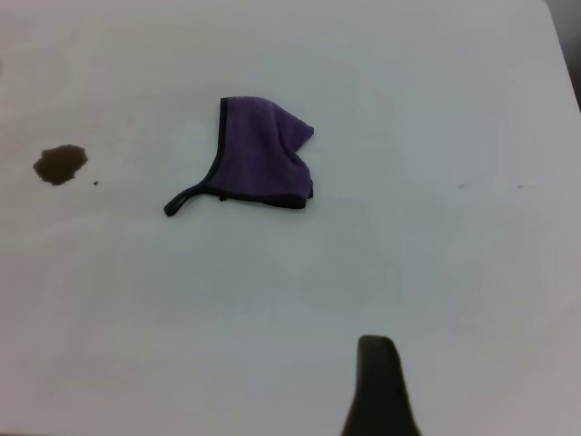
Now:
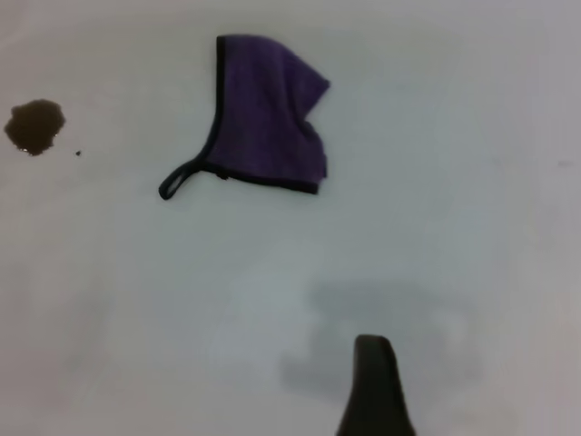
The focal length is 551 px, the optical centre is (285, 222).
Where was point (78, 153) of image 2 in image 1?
[95, 183]
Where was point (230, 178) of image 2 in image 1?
[228, 199]
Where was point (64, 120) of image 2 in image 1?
[86, 159]
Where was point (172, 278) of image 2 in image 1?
[171, 280]
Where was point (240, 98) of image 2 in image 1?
[238, 140]
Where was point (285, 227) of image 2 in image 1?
[277, 236]
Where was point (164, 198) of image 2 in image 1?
[168, 215]
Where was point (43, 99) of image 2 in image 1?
[70, 145]
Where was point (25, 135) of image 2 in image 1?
[51, 170]
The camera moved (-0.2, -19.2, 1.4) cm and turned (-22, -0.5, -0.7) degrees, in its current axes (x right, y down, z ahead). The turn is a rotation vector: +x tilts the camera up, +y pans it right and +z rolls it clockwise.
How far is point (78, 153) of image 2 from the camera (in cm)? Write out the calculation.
In image 1: (95, 183)
Lens distortion: small
Without the rotation = (95, 183) rotated by (22, 0.5, 0.7) degrees = (82, -50)
Disparity in y = -50 − 153 = -203 px
Pixels from centre = -50 − 222 = -272 px
Depth = (focal length × move down − pixels from centre × move ahead) ÷ disparity = (551 × (-19.2) − (-272) × 1.4) ÷ (-203) = (-10579.2 − (-380.8)) ÷ (-203) = -10198.4 ÷ (-203) = 50.2 cm
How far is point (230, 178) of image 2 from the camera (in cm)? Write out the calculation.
In image 1: (228, 199)
Lens distortion: small
Without the rotation = (228, 199) rotated by (22, 0.5, 0.7) degrees = (229, -28)
Disparity in y = -28 − 178 = -206 px
Pixels from centre = -28 − 222 = -250 px
Depth = (focal length × move down − pixels from centre × move ahead) ÷ disparity = (551 × (-19.2) − (-250) × 1.4) ÷ (-206) = (-10579.2 − (-350)) ÷ (-206) = -10229.2 ÷ (-206) = 49.7 cm
